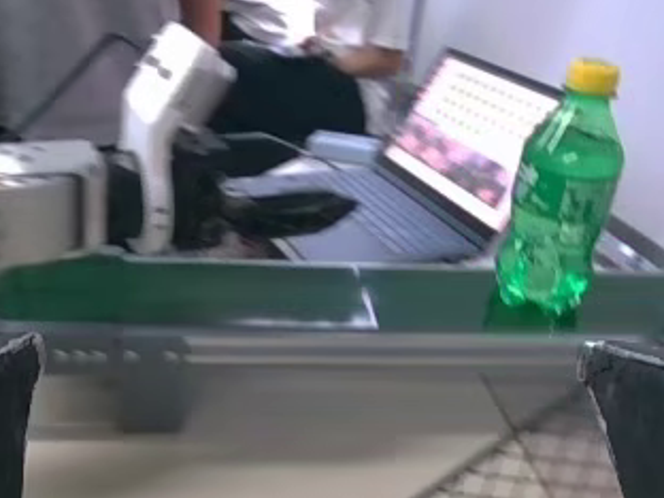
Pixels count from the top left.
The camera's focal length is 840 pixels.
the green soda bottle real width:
2.2 inches.
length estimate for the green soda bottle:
6.0 inches.
